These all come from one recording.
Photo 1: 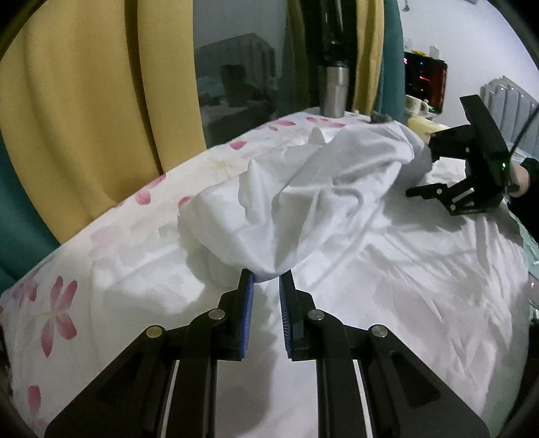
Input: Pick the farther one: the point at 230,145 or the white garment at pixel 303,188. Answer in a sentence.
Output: That's the point at 230,145.
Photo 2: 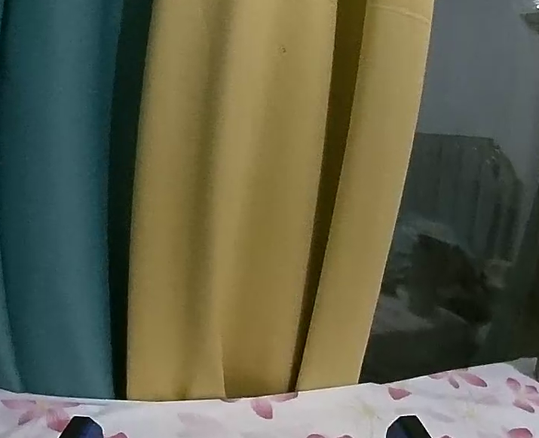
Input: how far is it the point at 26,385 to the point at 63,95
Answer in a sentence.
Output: It's about 32.6 cm.
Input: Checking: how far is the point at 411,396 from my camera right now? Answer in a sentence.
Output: I'd estimate 59.5 cm.
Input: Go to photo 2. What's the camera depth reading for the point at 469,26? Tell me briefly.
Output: Close to 98.1 cm.
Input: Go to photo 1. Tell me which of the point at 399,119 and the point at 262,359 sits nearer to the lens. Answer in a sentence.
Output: The point at 262,359 is nearer the lens.
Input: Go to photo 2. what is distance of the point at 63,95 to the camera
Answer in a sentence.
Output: The depth is 40.5 cm.
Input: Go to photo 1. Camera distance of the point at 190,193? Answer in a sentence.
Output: It's 27.7 cm away.
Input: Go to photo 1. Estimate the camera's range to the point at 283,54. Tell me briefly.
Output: Looks like 79.5 cm.
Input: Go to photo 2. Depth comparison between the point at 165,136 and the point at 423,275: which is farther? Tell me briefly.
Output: The point at 423,275, I'd say.
